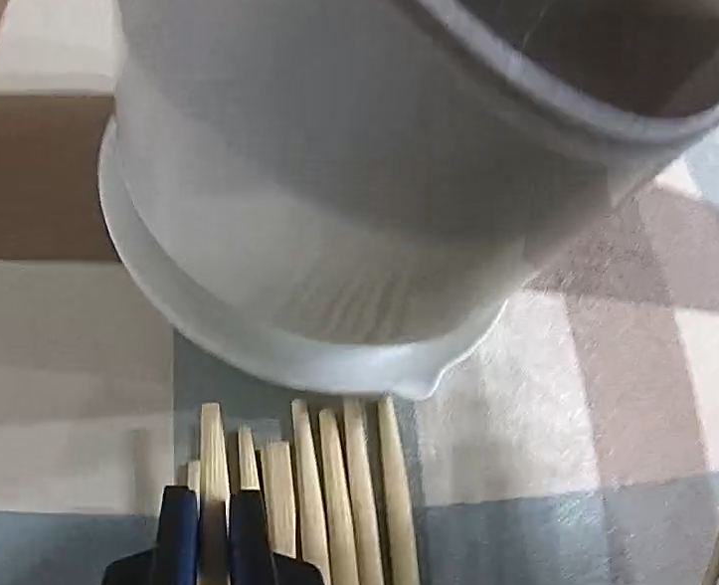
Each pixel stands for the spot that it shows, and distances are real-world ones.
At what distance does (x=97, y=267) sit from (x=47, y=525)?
6.7 centimetres

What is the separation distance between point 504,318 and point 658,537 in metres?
0.090

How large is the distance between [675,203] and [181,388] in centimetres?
23.8

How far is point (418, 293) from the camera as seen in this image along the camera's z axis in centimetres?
10.5

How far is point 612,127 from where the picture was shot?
0.066m

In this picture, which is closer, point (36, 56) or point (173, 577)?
point (173, 577)

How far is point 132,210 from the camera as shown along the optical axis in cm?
12.3

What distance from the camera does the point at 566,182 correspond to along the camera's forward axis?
0.075 m

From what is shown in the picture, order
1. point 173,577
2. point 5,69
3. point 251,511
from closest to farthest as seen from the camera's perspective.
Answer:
point 173,577, point 251,511, point 5,69

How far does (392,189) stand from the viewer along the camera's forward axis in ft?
0.256

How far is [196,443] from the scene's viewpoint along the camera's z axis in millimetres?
135

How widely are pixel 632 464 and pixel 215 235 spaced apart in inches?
6.11

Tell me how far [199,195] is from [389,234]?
3.1 cm

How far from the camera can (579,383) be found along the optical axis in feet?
0.613

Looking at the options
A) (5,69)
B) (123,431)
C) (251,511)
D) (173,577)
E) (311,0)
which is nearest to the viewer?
(311,0)

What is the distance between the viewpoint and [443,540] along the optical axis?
0.146 metres

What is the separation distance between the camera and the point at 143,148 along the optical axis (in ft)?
0.325

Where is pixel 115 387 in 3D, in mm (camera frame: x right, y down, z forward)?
(-56, 22, 134)

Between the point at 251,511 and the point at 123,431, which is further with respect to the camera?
the point at 123,431

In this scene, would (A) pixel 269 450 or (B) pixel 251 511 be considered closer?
(B) pixel 251 511

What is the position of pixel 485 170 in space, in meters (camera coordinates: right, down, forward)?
(0.016, -0.015, 0.073)

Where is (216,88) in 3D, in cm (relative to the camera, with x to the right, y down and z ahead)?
(-1.7, -2.7, 7.5)
